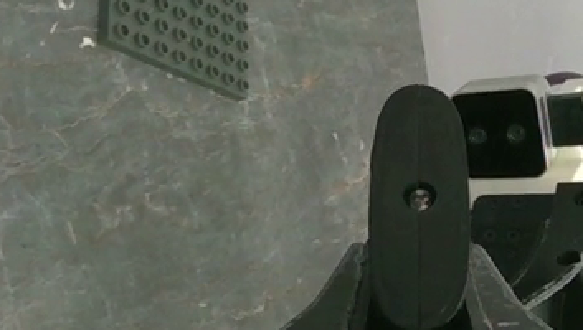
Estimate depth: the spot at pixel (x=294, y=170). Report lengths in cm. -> About 59.9 centimetres
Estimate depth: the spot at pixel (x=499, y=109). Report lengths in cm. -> About 29.9 centimetres
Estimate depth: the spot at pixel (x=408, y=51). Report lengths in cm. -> About 83.5 centimetres
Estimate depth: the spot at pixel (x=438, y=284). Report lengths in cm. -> About 9.9 centimetres
